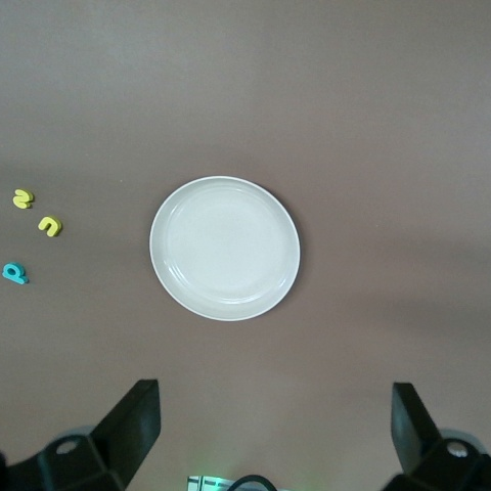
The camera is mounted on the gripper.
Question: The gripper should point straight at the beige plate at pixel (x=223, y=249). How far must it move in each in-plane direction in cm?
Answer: It needs 9.7 cm to the left and 1.3 cm up.

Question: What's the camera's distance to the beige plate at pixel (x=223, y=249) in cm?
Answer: It's roughly 53.9 cm from the lens.

